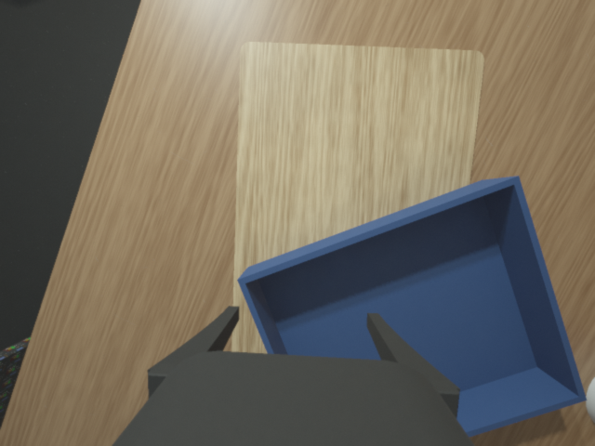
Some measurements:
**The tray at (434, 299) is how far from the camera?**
Roughly 25.5 centimeters.

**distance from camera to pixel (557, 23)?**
Looks like 23.3 centimeters.

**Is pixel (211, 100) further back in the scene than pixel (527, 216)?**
yes

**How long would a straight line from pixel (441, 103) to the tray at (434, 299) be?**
Around 20.0 centimeters.

